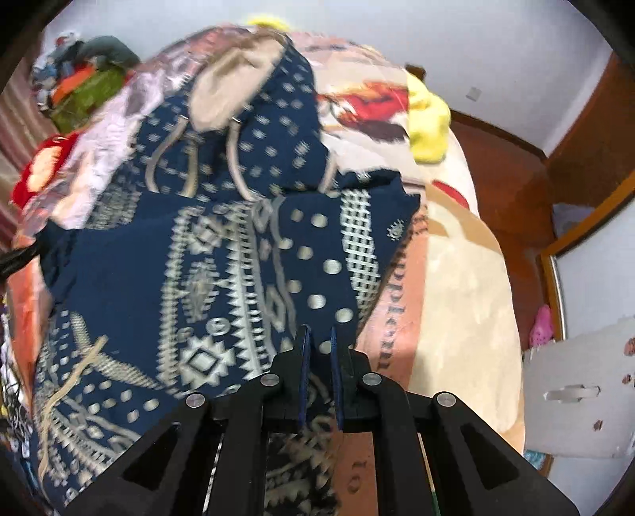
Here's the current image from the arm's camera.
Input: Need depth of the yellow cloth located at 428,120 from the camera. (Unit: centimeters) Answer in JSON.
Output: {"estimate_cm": 29.2}
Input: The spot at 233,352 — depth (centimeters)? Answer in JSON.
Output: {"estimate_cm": 14.5}
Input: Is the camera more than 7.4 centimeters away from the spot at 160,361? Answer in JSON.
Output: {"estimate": true}
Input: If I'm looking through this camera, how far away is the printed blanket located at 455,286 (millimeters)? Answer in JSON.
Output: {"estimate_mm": 169}
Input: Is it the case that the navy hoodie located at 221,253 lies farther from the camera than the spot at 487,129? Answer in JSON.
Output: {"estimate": false}
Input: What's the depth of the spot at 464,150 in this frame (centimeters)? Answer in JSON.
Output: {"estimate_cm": 108.4}
